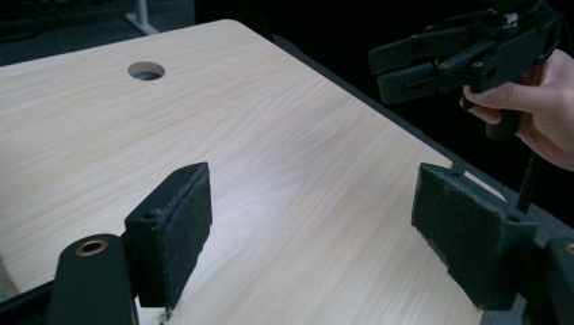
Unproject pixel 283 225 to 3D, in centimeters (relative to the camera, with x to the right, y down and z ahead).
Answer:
(-0.4, 6.7, 31.4)

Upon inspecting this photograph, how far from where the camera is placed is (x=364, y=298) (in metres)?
0.283

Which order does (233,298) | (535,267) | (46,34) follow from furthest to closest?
(46,34) > (233,298) > (535,267)

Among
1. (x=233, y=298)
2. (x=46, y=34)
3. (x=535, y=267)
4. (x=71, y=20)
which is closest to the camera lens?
(x=535, y=267)

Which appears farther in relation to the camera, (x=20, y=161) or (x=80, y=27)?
(x=80, y=27)

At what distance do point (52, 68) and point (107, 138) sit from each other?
0.496 ft

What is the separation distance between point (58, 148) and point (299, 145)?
0.276 m

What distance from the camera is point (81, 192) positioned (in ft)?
0.928

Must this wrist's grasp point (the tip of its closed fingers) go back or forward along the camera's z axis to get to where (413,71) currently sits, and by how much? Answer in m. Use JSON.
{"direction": "forward", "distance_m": 0.107}

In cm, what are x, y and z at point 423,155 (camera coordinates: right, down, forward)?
(21.2, -1.2, 45.7)

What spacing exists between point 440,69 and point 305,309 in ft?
0.744

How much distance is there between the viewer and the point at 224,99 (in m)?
0.428

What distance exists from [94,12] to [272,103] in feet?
6.185

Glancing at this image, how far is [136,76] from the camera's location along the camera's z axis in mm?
436

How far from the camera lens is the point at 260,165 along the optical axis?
0.361 metres

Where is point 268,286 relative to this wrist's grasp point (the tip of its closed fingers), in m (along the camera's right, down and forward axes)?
(-0.026, 0.106, 0.155)

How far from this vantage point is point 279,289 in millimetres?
269

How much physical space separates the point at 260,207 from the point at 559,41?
0.289 meters

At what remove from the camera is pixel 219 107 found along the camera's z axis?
1.356 ft

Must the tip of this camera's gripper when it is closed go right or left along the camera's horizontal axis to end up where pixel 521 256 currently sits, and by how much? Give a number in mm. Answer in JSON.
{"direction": "right", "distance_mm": 44}

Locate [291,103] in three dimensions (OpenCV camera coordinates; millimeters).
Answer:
(7, -93, 461)

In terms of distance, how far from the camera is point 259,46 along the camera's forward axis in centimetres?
55.3

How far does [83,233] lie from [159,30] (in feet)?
6.123

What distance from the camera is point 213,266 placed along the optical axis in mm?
268

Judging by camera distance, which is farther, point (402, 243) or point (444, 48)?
point (402, 243)

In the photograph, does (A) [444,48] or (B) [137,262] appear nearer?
(B) [137,262]

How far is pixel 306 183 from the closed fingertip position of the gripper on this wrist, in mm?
247
